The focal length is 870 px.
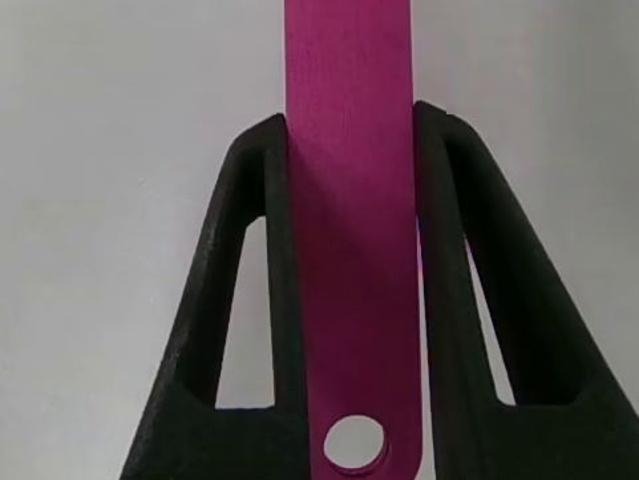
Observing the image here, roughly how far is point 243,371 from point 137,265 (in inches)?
1.25

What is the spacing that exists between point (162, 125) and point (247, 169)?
70mm

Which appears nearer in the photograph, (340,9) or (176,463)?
(176,463)

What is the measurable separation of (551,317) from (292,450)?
3.3 centimetres

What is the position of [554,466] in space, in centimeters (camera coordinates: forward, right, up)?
(8.1, 2.1, -2.0)

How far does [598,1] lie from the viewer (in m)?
0.18

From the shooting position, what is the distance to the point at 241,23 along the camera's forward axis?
187mm

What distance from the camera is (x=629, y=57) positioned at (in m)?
0.18

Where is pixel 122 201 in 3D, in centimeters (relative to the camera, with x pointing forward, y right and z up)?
(18.4, -4.2, 0.8)

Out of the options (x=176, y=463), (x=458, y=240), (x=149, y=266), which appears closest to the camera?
(x=176, y=463)

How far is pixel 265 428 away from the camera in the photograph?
0.280 ft

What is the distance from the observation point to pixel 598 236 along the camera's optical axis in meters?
0.18

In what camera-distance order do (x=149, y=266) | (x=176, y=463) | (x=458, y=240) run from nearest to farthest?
(x=176, y=463), (x=458, y=240), (x=149, y=266)

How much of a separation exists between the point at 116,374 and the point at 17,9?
3.32 inches

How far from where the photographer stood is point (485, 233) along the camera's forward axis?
0.376 ft

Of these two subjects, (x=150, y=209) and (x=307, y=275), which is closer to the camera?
(x=307, y=275)

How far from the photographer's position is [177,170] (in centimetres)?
18.4

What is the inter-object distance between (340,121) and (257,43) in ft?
0.23

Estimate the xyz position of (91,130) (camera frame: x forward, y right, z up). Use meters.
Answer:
(0.186, -0.050, 0.024)

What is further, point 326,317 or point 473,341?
point 326,317

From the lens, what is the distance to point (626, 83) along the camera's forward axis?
0.595 ft

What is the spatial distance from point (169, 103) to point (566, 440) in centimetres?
12.7

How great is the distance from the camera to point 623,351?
17.6 centimetres
